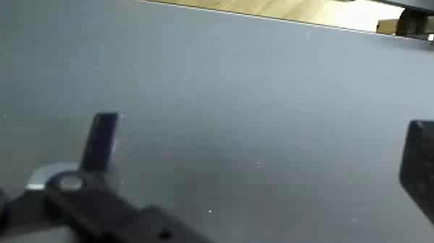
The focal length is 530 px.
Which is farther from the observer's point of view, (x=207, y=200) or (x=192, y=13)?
(x=207, y=200)

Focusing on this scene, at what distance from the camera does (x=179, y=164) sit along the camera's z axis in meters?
0.57

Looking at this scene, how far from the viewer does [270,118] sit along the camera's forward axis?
54.9cm

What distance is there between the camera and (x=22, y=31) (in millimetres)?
548

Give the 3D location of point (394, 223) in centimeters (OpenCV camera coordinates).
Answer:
(17.7, 10.2, 56.4)

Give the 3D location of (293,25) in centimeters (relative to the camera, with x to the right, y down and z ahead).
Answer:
(7.5, -9.5, 52.9)

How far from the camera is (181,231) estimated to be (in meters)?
0.10

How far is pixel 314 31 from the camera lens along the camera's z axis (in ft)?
1.73

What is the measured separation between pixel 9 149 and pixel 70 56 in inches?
5.02

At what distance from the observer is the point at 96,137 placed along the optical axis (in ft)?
0.44

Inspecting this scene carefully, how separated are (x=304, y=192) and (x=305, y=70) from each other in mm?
128

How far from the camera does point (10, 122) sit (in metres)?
0.57

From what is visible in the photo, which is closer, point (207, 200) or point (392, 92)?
point (392, 92)

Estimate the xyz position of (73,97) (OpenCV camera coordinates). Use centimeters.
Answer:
(-15.5, -2.6, 55.8)

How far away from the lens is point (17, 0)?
54.5cm

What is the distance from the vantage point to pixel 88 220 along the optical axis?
3.99 inches

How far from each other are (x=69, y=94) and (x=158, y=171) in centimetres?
12.8

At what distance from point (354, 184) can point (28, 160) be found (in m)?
0.35

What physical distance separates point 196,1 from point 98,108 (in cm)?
84.7

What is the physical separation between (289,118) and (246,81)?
0.06 m

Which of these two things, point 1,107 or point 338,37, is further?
point 1,107
